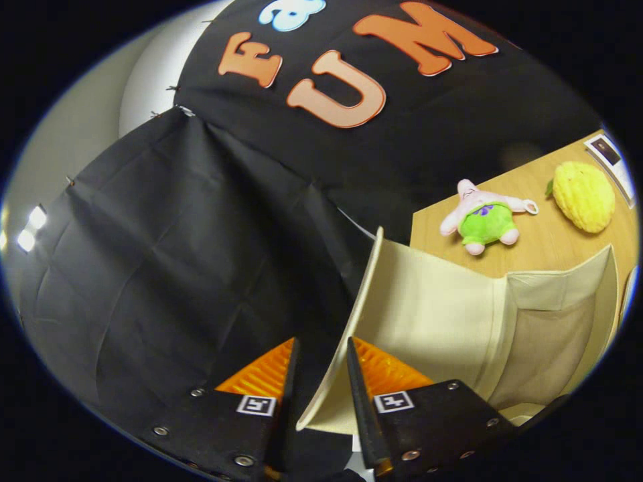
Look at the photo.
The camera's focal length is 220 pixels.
> Can you estimate how far the black cloth wall at column 187, row 254 is from the surface at column 240, row 188 in millimeters? Number only.
339
> What's the distance to the black cloth wall at column 187, row 254 from the camera position in millimeters? Number only.
591
> What is the depth value of the surface at column 240, row 188 in millimeters? Number only.
760
> The surface at column 151, row 213 is how far from the camera in millimeters? Number only.
564
> How do the surface at column 162, row 219 and the surface at column 341, row 171 compare, which is closer to the camera?
surface at column 162, row 219
> 200 millimeters — is the surface at column 171, row 357 closer than that to the camera?
No.
